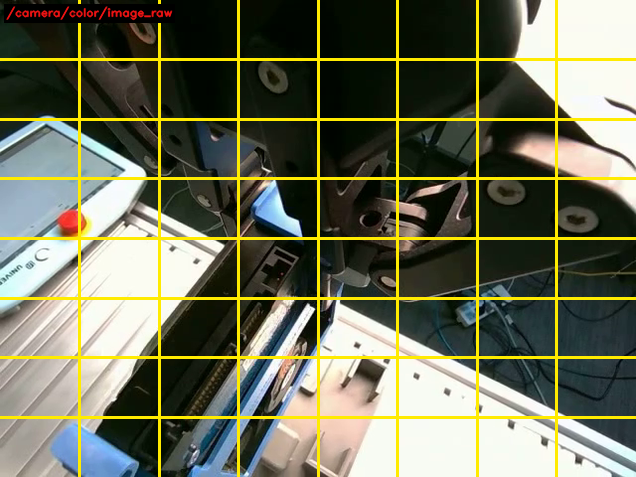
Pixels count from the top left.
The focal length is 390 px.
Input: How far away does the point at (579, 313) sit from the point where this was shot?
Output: 1488 mm
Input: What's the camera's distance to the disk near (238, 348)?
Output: 115 mm
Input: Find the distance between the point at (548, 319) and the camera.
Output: 1467 mm
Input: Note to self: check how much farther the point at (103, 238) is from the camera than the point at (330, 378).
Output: 80 mm
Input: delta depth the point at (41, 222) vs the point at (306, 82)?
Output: 434 mm
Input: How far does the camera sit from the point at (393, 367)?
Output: 477 mm
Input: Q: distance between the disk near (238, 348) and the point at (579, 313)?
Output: 1727 mm
